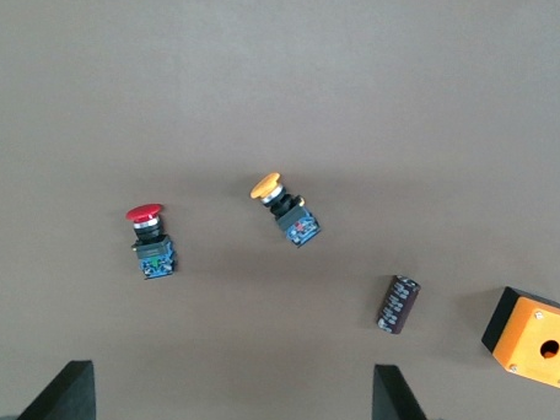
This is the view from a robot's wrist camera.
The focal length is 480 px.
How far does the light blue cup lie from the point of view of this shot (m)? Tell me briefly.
I don't see any light blue cup in this image.

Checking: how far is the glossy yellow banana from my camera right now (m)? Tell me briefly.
There isn't a glossy yellow banana in this view.

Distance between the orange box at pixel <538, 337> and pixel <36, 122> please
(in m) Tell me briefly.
The straight-line distance between the orange box at pixel <538, 337> and pixel <36, 122> is 0.59 m.

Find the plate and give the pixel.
No plate in view, so I can't say.

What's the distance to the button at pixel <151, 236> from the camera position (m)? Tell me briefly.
Seen from the camera, the button at pixel <151, 236> lies at a depth of 0.52 m.

